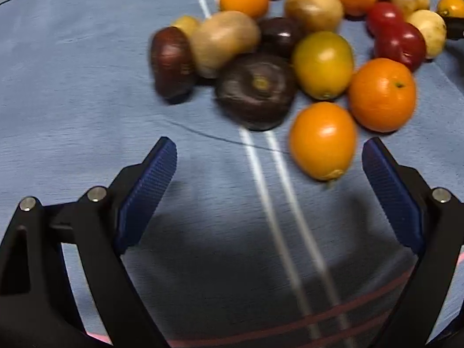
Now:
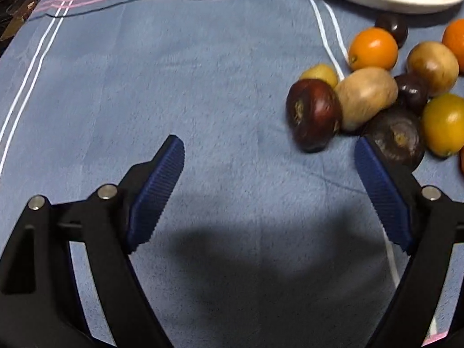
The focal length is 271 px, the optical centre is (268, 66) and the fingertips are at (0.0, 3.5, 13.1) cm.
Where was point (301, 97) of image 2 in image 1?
[154, 45]
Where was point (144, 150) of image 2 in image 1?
[35, 118]
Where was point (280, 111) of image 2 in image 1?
[148, 65]
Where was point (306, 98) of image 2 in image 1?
[157, 46]
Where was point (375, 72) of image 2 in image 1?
[229, 14]
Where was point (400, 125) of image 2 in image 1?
[262, 68]
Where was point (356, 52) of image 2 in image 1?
[224, 2]
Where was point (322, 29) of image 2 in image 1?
out of view
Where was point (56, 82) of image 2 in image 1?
out of view
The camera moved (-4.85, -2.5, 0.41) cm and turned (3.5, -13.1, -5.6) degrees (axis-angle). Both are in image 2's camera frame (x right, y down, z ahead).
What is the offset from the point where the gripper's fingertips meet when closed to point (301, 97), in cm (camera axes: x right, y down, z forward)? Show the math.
Same point in image 1: (154, 45)
Lens distortion: too large to triangulate
Depth by eye ≈ 15.4 cm
Right of the camera = (x − centre x) × depth / focal length = (301 − 268) × 15.4 / 271 = 1.9 cm
Down from the camera = (y − centre y) × depth / focal length = (97 − 66) × 15.4 / 271 = 1.8 cm
Offset = (right, down, depth) − fingertips = (1.9, 1.8, 15.4) − (0.0, 3.5, 13.1) = (1.9, -1.7, 2.3) cm
Between the fingers? no
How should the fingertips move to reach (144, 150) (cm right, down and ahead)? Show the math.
Same point in image 1: (35, 118)
Lens distortion: large, but it has little effect on this depth
With the camera's turn undone = (35, 118) rotated by (-3.5, 13.1, 5.6) degrees = (121, 109)
Parallax in y = 109 − 150 = -41 px
Pixels from centre = 109 − 66 = 43 px
Depth = (focal length × move down − pixels from centre × move ahead) / parallax = (271 × (-2.5) − 43 × 0.41) / (-41) = (-677.5 − 17.63) / (-41) = -695.13 / (-41) = 17.0 cm
Right of the camera ≈ -8.7 cm
Down from the camera ≈ 6.0 cm
Offset = (right, down, depth) − fingertips = (-8.7, 6.0, 17.0) − (0.0, 3.5, 13.1) = (-8.7, 2.5, 3.9) cm
Between the fingers? no
